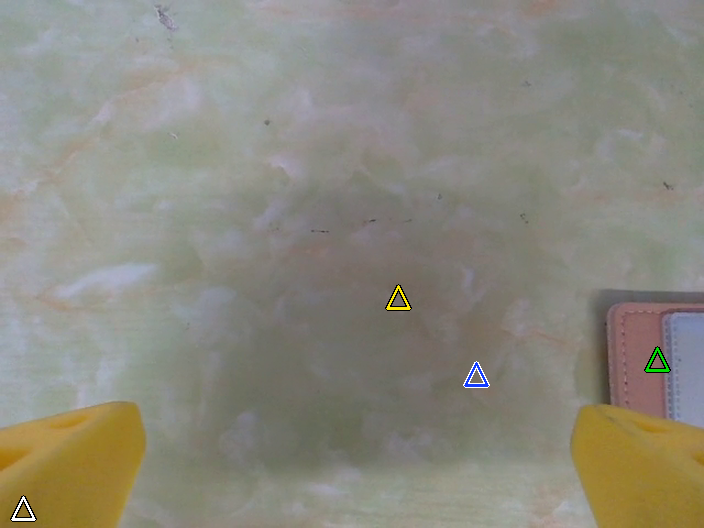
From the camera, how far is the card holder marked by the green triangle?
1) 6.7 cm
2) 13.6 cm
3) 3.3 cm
2
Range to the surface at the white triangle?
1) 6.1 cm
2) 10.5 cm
1
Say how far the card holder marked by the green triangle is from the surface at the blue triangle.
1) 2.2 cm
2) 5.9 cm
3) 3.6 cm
2
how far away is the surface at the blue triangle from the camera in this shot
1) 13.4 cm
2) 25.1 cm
1
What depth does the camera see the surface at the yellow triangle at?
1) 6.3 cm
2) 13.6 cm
2
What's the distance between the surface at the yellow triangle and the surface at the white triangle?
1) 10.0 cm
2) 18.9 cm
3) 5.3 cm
1
